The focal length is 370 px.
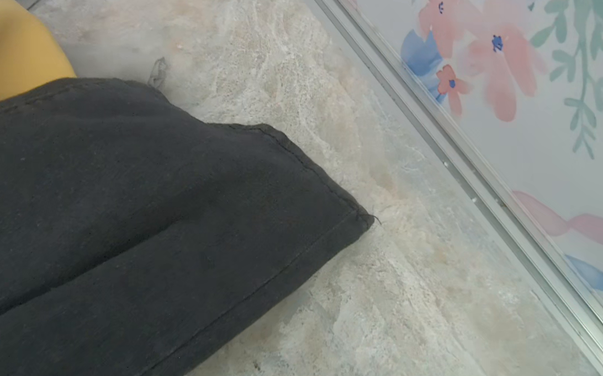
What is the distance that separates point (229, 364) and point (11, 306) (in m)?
0.119

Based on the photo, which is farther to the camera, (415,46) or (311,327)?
(415,46)

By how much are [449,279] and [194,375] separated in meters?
0.180

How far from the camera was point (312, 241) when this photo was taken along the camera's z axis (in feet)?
0.769

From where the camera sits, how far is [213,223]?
0.691 feet

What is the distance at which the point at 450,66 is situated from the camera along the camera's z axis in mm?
347

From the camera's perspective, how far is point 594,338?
265mm

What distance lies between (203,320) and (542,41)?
279mm

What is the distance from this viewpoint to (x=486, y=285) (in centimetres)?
25.7

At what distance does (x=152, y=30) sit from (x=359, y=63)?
0.194 metres

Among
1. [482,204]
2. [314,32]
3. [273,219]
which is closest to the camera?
[273,219]

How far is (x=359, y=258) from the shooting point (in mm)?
269

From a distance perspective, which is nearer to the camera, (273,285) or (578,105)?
(273,285)

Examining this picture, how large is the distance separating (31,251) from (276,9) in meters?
0.292

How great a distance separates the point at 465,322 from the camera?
247 mm

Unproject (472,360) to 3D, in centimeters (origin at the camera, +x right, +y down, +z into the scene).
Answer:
(11.6, 11.0, 23.6)

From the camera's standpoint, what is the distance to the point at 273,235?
223 mm

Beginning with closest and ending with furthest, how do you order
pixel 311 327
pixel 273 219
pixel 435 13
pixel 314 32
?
1. pixel 273 219
2. pixel 311 327
3. pixel 435 13
4. pixel 314 32

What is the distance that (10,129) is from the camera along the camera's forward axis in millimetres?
200

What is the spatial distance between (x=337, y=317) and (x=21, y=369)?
16.4 centimetres

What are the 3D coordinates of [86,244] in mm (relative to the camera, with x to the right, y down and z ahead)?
(-97, 25, 185)

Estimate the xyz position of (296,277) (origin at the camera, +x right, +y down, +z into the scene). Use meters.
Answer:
(-0.002, 0.050, 0.220)

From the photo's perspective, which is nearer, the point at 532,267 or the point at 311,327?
the point at 311,327
